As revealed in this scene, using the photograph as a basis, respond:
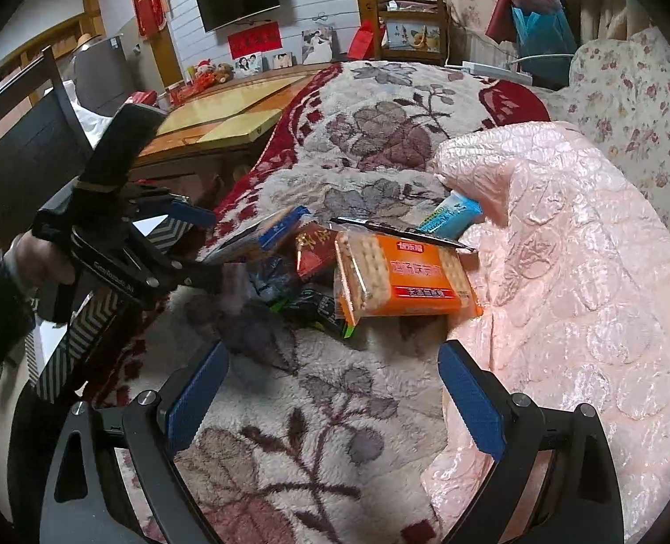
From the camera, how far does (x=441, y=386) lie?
0.565 feet

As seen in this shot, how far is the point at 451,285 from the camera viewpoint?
19.0cm

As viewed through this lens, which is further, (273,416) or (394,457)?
(273,416)

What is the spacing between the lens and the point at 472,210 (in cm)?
23.3

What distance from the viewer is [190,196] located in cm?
37.4

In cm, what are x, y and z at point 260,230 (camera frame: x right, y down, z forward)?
(-5.5, -3.1, 19.6)

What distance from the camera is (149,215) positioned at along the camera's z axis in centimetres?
19.3

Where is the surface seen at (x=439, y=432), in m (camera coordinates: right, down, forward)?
(0.076, 0.116, 0.161)

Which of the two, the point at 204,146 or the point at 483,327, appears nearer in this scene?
the point at 483,327

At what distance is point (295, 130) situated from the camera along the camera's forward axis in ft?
1.433

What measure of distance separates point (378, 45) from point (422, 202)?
4.028 feet

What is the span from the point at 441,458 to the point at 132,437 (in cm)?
16.9

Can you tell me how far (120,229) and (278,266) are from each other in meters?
0.123

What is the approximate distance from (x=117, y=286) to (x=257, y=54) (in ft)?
7.368

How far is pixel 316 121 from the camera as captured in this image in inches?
16.42

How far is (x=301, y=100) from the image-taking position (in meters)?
0.447

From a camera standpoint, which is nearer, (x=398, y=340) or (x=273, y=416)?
(x=273, y=416)

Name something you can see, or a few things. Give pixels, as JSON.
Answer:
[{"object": "pink quilt", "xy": [579, 270]}]
